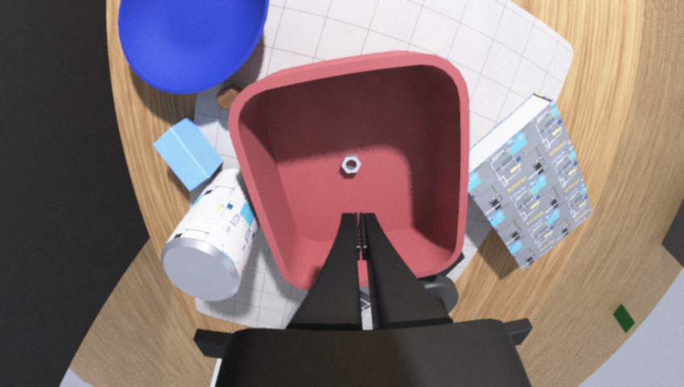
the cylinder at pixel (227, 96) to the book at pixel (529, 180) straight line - 0.301 metres
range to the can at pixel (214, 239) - 0.189 metres
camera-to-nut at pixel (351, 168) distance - 0.279 metres
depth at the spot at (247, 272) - 0.356 metres
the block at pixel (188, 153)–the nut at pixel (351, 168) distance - 0.153 metres
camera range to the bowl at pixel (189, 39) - 0.214 metres
